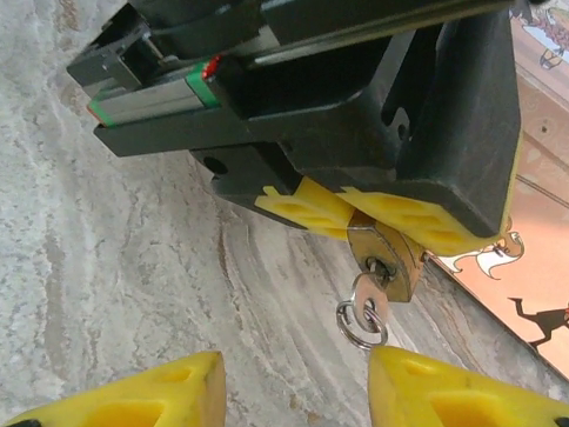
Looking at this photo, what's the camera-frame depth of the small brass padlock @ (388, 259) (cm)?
From where the picture was taken, the small brass padlock @ (388, 259) is about 11.4 cm away.
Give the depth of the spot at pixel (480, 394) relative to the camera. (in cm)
The spot at pixel (480, 394) lies at roughly 7.2 cm from the camera.
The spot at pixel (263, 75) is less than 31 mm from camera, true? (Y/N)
N
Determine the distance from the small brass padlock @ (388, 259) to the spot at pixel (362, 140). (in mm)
The Euclidean distance from the small brass padlock @ (388, 259) to the spot at pixel (362, 140) measures 50 mm.
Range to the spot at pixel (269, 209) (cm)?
From the viewpoint of this photo, the spot at pixel (269, 209) is 11.6 cm away.
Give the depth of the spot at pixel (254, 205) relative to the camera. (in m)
In this image, the depth of the spot at pixel (254, 205) is roughly 0.114 m.
